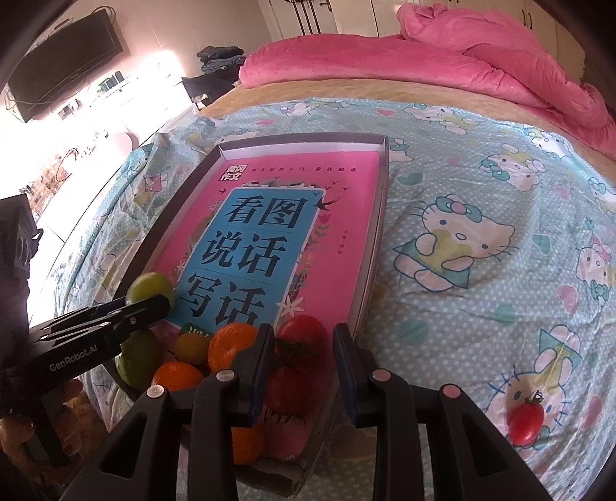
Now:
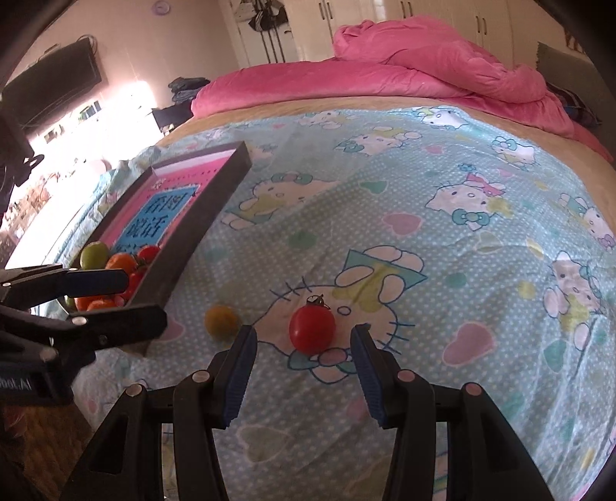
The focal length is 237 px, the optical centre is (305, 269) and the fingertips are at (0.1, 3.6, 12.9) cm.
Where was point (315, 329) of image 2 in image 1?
[536, 427]
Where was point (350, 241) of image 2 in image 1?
[540, 318]
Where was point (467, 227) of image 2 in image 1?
[598, 302]
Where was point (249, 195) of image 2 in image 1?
[420, 227]
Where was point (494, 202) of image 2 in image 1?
[608, 271]
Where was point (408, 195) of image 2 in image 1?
[565, 259]
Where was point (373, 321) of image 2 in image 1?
[554, 403]
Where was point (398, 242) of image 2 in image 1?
[568, 321]
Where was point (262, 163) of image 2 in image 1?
[406, 171]
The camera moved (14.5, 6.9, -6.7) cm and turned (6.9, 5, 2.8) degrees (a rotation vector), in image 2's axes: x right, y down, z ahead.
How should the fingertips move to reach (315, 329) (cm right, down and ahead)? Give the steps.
In image 1: (536, 427)
Lens distortion: too large to triangulate
Estimated depth ≈ 13.6 cm
Right of the camera = (x - centre x) × depth / focal length = (315 - 305) × 13.6 / 237 = 0.6 cm
Down from the camera = (y - centre y) × depth / focal length = (329 - 269) × 13.6 / 237 = 3.4 cm
From the fingertips = (right, down, depth) - fingertips = (0.6, 3.4, 13.6) - (0.1, 3.6, 12.9) = (0.5, -0.2, 0.7) cm
If I closed now, would that point be between the fingertips? maybe
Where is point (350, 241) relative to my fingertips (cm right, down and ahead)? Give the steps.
In image 1: (540, 318)
Lens distortion: too large to triangulate
Estimated depth ≈ 19.4 cm
Right of the camera = (x - centre x) × depth / focal length = (350 - 305) × 19.4 / 237 = 3.7 cm
Down from the camera = (y - centre y) × depth / focal length = (241 - 269) × 19.4 / 237 = -2.3 cm
From the fingertips = (right, down, depth) - fingertips = (3.7, -2.3, 19.4) - (0.1, 3.6, 12.9) = (3.6, -5.9, 6.5) cm
If I closed now, would that point be between the fingertips? no
